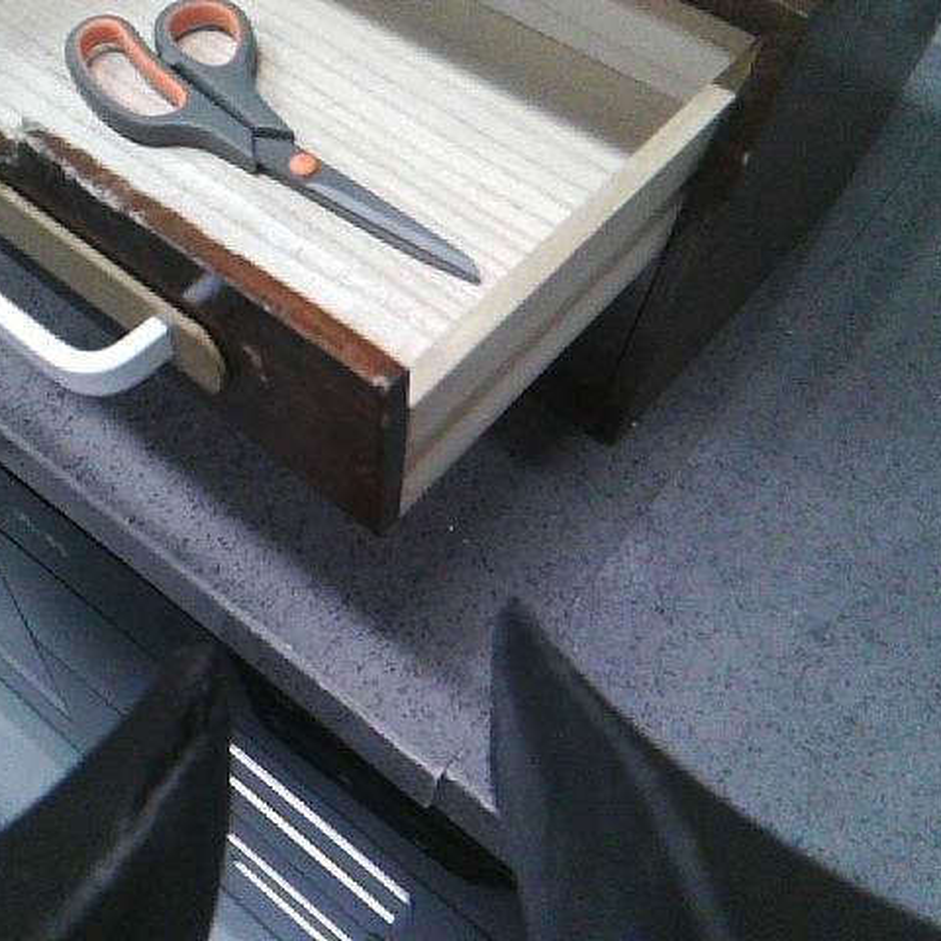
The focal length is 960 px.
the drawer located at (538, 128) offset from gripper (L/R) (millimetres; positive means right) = 68
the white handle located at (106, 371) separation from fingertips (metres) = 0.18
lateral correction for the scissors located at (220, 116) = left
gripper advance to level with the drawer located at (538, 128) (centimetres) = 29
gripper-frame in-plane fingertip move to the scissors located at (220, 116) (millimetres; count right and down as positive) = [-53, -60]
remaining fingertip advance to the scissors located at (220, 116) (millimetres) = 285
